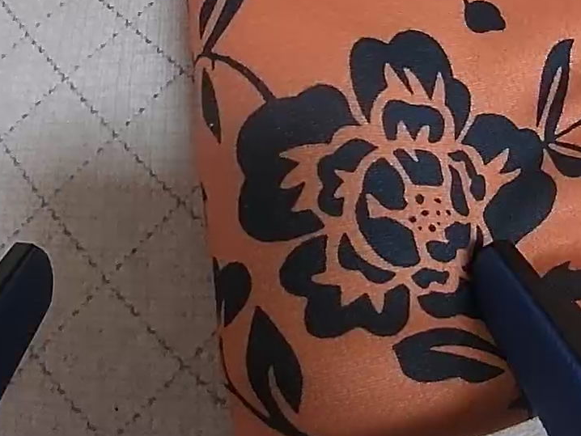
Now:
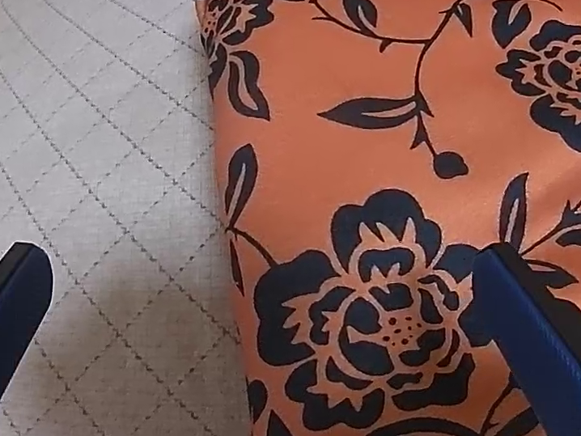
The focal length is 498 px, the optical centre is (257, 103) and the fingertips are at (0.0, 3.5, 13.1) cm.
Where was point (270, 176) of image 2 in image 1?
out of view
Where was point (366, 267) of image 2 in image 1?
[392, 121]
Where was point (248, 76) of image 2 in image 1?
out of view
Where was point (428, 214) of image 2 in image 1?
[457, 73]
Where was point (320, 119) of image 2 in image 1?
out of view
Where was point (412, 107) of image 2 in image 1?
out of view
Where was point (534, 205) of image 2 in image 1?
[577, 79]
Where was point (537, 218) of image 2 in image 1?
[578, 96]
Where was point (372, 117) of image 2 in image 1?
out of view
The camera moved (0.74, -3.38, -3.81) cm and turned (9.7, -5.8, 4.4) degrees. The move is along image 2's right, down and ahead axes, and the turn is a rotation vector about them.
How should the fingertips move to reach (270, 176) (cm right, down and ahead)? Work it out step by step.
Same point in image 1: out of view, so can't triangulate
Estimated depth ≈ 16.1 cm
Right of the camera = (x - centre x) · depth / focal length = (270 - 257) · 16.1 / 498 = 0.4 cm
Down from the camera = (y - centre y) · depth / focal length = (176 - 103) · 16.1 / 498 = 2.4 cm
Offset = (right, down, depth) - fingertips = (0.4, 2.4, 16.1) - (0.0, 3.5, 13.1) = (0.4, -1.1, 3.0) cm
Between the fingers? no
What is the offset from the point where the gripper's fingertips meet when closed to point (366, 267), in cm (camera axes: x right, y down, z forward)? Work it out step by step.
Same point in image 1: (392, 121)
Lens distortion: too large to triangulate
Estimated depth ≈ 13.9 cm
Right of the camera ≈ 3.2 cm
Down from the camera ≈ 4.8 cm
Offset = (right, down, depth) - fingertips = (3.2, 4.8, 13.9) - (0.0, 3.5, 13.1) = (3.2, 1.3, 0.8) cm
Between the fingers? maybe
